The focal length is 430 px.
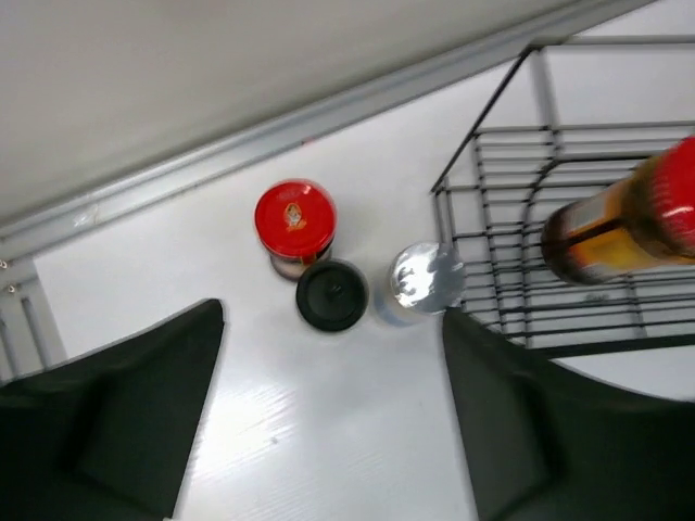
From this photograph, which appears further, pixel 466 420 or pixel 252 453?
pixel 252 453

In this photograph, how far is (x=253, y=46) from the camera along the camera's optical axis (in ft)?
1.263

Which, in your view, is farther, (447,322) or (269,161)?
(269,161)

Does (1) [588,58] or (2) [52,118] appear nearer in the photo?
(2) [52,118]

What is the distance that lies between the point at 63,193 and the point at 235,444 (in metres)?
0.324

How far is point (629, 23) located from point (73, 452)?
0.757 m

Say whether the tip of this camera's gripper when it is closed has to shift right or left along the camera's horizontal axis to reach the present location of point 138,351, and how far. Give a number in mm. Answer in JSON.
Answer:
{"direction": "left", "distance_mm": 41}

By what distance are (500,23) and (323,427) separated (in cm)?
54.1

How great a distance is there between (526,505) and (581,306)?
18.11 inches

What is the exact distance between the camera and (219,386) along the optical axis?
17.09 inches

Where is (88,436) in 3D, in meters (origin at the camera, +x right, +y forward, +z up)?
(-0.046, 0.075, -0.031)

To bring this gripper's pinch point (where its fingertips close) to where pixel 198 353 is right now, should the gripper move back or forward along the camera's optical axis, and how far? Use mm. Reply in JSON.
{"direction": "back", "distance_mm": 21}

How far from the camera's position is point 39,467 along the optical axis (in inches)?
2.51

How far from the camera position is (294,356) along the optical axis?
446 mm

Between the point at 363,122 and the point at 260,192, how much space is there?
15.2 centimetres

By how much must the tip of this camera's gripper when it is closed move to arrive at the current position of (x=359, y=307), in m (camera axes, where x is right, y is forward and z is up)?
(0.016, 0.203, -0.019)

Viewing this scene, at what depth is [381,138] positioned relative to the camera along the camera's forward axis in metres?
0.511

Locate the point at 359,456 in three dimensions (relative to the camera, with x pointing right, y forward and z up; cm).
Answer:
(1.3, 42.8, -19.3)

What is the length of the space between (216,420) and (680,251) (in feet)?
1.324

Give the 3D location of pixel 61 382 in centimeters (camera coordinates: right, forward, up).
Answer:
(-5.1, 7.5, -2.1)

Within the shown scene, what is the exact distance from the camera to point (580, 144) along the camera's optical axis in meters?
0.528

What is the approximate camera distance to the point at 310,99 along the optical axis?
20.37 inches

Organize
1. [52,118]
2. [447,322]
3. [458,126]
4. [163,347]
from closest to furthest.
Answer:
[163,347] → [447,322] → [52,118] → [458,126]

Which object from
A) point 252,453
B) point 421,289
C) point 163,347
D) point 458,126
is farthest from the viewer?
point 458,126

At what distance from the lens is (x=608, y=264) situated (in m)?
0.277

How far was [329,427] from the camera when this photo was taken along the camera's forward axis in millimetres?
432

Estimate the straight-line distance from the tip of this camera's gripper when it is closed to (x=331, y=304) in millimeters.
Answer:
202
